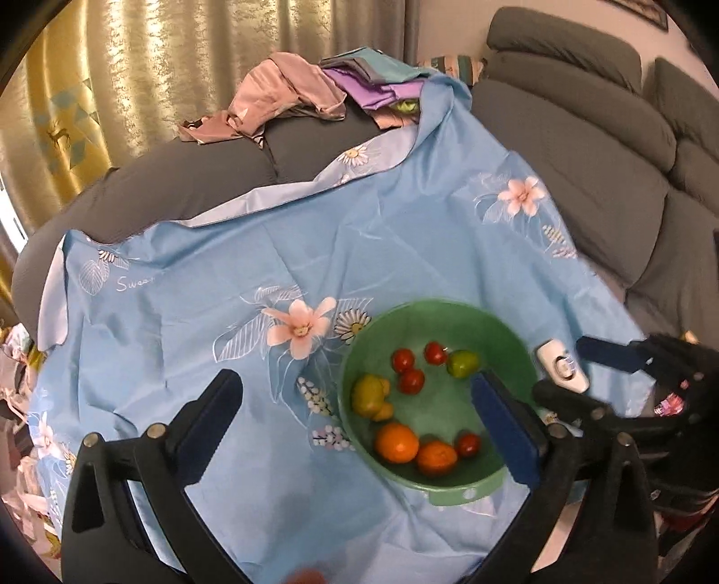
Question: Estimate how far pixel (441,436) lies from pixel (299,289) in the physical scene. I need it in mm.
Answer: 280 mm

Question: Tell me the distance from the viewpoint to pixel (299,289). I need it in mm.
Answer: 404 mm

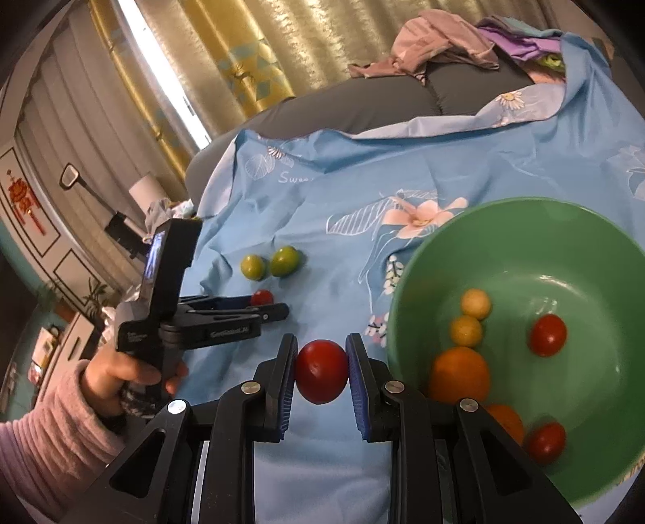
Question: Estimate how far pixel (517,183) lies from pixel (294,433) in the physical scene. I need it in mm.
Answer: 411 mm

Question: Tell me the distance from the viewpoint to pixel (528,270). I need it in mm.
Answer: 156 mm

